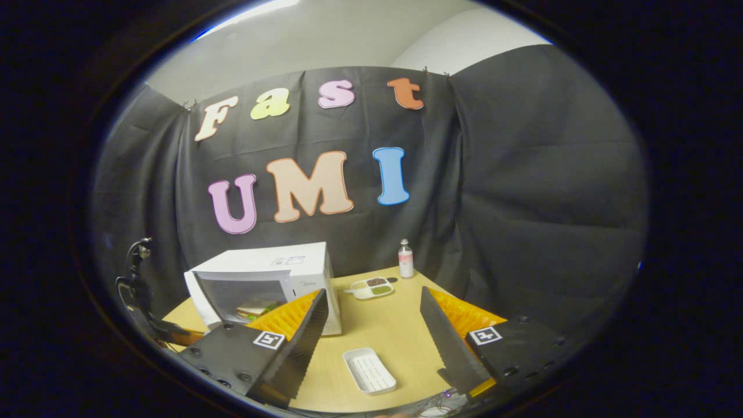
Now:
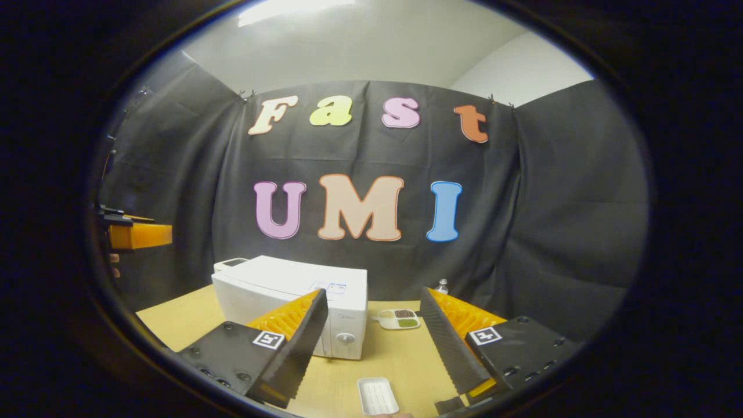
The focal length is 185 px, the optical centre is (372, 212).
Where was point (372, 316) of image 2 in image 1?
[345, 290]
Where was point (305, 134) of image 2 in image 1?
[248, 130]
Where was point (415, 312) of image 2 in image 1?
[387, 280]
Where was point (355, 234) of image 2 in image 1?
[309, 212]
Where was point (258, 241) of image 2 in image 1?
[222, 240]
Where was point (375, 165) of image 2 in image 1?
[316, 144]
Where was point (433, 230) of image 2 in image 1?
[384, 195]
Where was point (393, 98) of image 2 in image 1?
[327, 82]
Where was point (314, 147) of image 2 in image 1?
[257, 138]
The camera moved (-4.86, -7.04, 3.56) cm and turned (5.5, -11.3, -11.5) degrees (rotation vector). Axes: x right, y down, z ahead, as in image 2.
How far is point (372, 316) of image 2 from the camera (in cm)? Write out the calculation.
In image 1: (345, 290)
Lens distortion: too large to triangulate
Depth: about 66.3 cm
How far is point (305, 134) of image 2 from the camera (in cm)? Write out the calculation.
In image 1: (248, 130)
Lens distortion: too large to triangulate
Depth: about 80.0 cm
